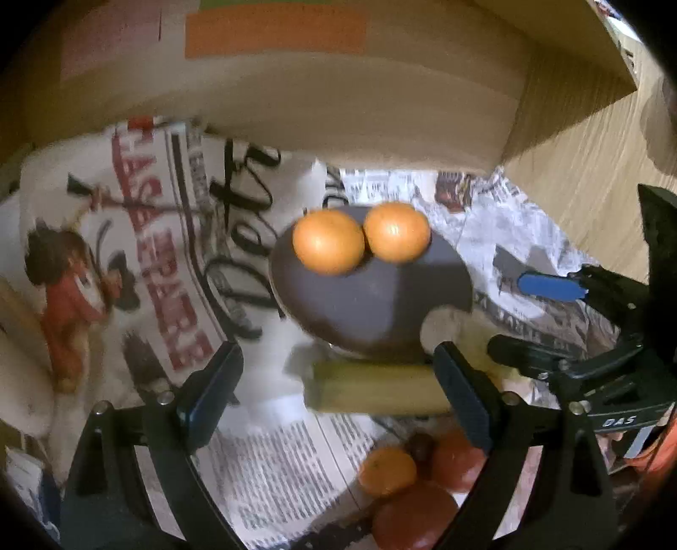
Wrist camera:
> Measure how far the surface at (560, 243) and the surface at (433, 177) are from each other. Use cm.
I'd say 25.1 centimetres.
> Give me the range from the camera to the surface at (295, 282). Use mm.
Close to 222 millimetres.
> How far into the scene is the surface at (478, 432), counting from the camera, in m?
Roughly 0.064 metres.
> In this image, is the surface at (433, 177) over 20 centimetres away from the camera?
Yes.
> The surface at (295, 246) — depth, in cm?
Roughly 22.2 centimetres.
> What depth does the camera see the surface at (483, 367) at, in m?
Roughly 0.133 metres from the viewpoint.
